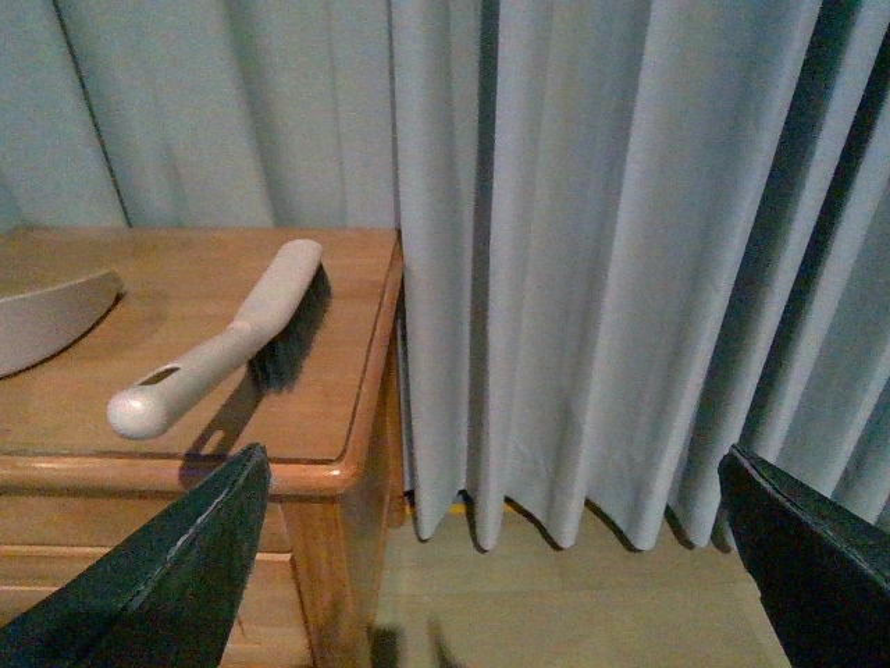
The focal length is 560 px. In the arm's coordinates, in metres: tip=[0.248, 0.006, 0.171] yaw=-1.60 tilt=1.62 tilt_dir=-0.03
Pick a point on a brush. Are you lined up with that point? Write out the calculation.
Brush: pixel (264, 327)
Going straight down, the gripper lands: below the image
Gap right in the image ~ -0.137 m
Gap up in the image ~ 0.262 m
Image right, in the arm's axes = (cos(yaw), sin(yaw)) = (cos(-1.60), sin(-1.60)) = (-0.029, -1.000)
Image up, in the arm's axes = (-sin(yaw), cos(yaw)) = (1.000, -0.029)
Move = gap right * image right + gap up * image up = -0.137 * (-0.029, -1.000) + 0.262 * (1.000, -0.029) = (0.266, 0.129) m
Goal = tip + move = (0.248, 0.006) + (0.266, 0.129) = (0.514, 0.135) m
Length of the move = sqrt(0.266**2 + 0.129**2) = 0.296 m
Lined up (within 0.02 m)? 0.296 >= 0.02, so no
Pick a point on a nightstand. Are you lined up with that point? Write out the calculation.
Nightstand: pixel (84, 375)
Going straight down, the gripper lands: below the image
Gap right in the image ~ -0.288 m
Gap up in the image ~ 0.278 m
Image right, in the arm's axes = (cos(yaw), sin(yaw)) = (cos(-1.60), sin(-1.60)) = (-0.029, -1.000)
Image up, in the arm's axes = (-sin(yaw), cos(yaw)) = (1.000, -0.029)
Move = gap right * image right + gap up * image up = -0.288 * (-0.029, -1.000) + 0.278 * (1.000, -0.029) = (0.286, 0.280) m
Goal = tip + move = (0.248, 0.006) + (0.286, 0.280) = (0.534, 0.286) m
Length of the move = sqrt(0.286**2 + 0.280**2) = 0.400 m
Lined up (within 0.02 m)? 0.400 >= 0.02, so no
